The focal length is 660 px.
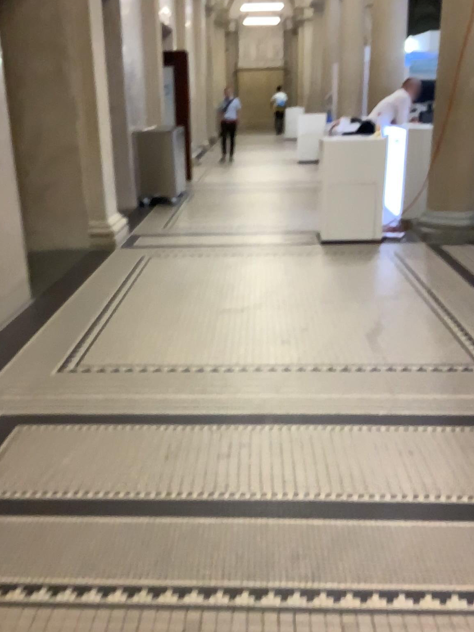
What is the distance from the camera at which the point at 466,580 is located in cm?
203

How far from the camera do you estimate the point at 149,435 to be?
2.97 m

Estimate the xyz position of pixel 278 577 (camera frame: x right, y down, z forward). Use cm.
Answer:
(13, 80, 204)

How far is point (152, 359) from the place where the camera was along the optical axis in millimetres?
3833

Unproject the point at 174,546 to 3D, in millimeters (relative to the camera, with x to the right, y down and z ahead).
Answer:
(-209, 765, 2190)

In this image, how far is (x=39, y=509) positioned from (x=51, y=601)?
506 millimetres

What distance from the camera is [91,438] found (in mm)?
2939

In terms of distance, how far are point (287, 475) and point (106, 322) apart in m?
2.18

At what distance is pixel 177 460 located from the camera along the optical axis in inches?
108

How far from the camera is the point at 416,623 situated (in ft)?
5.95

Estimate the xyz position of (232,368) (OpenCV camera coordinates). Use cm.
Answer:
(-3, 29, 369)

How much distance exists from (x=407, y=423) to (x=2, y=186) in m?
3.14

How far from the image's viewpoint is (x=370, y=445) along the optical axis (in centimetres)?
286

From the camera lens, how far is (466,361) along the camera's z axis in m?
3.70

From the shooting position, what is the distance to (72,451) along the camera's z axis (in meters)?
2.83

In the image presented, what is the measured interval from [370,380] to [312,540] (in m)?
1.40
